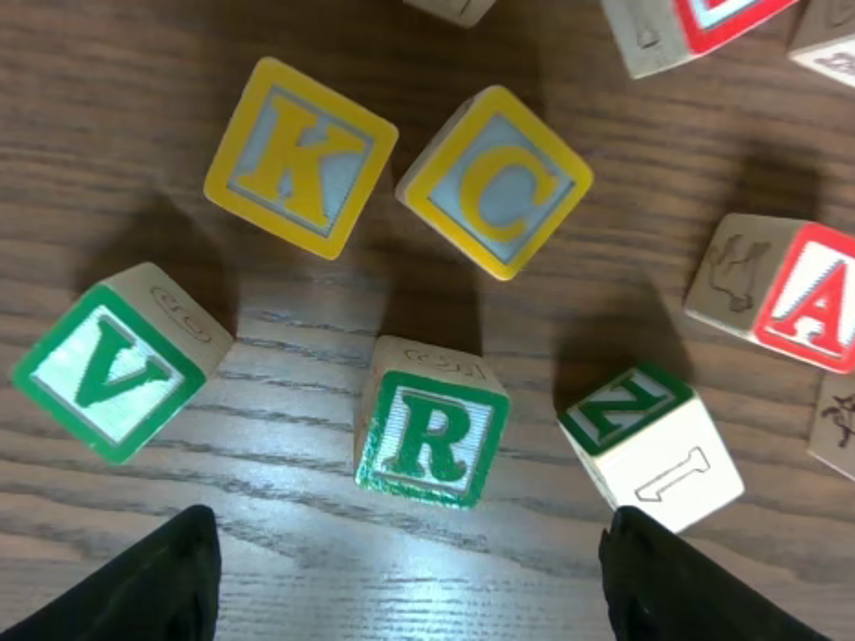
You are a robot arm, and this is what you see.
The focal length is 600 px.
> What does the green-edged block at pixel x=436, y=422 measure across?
2.9 cm.
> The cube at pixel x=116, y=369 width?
4.0 cm.
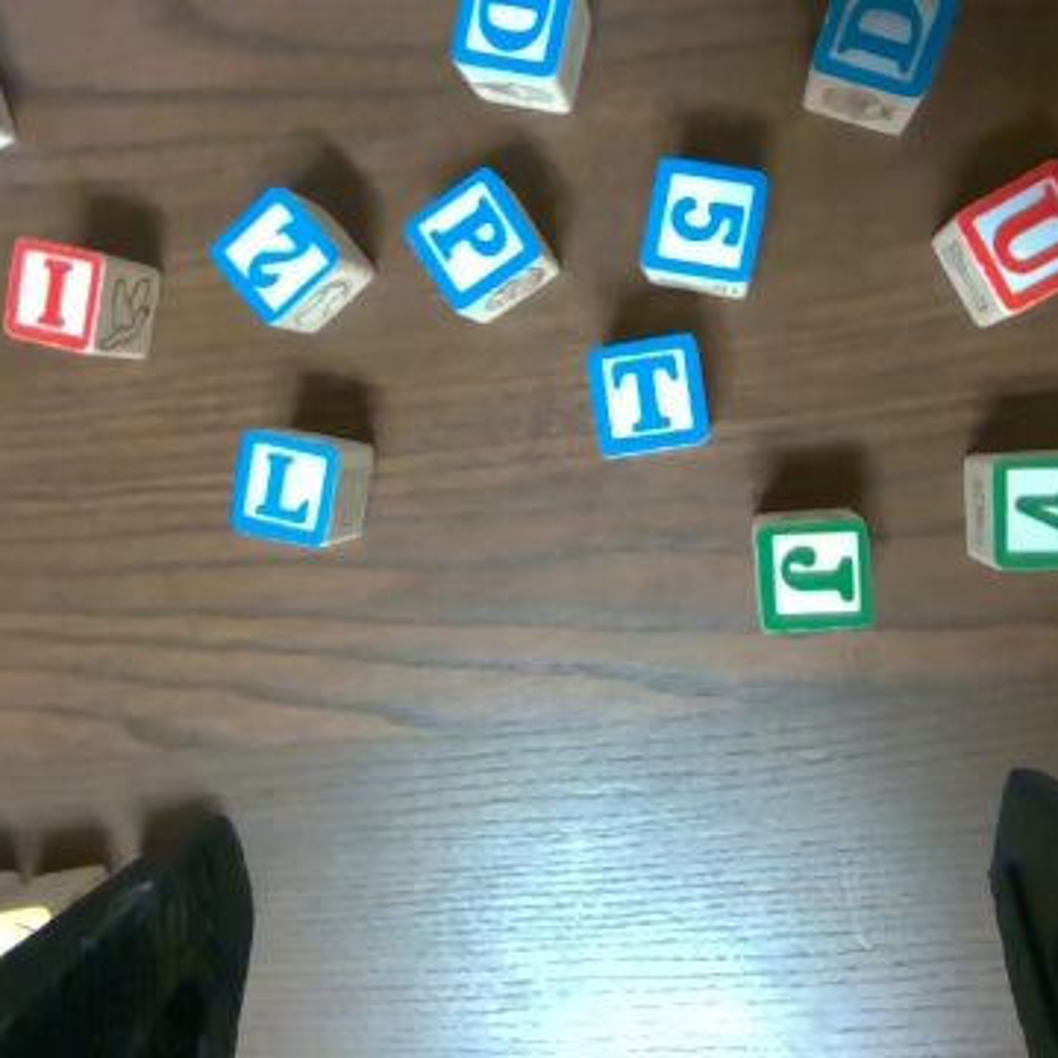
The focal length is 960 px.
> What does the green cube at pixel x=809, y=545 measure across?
3.0 cm.
